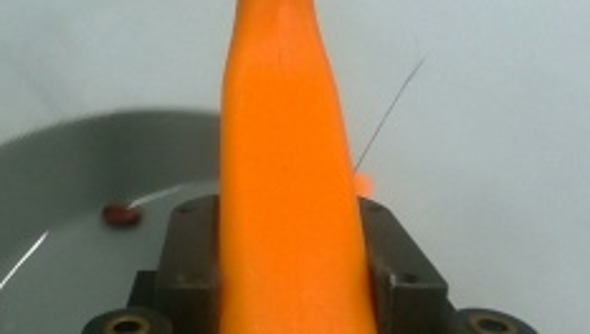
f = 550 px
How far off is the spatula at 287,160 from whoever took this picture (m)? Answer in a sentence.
The camera sees the spatula at 287,160 at a depth of 0.095 m.

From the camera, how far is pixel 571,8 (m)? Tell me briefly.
In camera coordinates, pixel 571,8 has a depth of 0.306 m.

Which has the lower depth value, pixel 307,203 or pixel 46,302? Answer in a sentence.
From the camera's viewpoint, the closer of pixel 307,203 and pixel 46,302 is pixel 307,203.

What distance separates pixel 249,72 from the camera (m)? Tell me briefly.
By my estimate, pixel 249,72 is 0.112 m from the camera.

